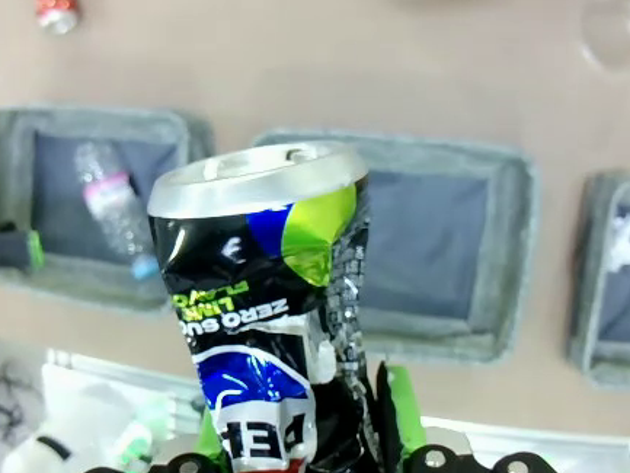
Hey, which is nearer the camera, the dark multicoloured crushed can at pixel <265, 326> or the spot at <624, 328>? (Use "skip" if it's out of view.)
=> The dark multicoloured crushed can at pixel <265, 326>.
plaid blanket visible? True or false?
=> false
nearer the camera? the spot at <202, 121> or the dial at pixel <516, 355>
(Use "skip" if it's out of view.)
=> skip
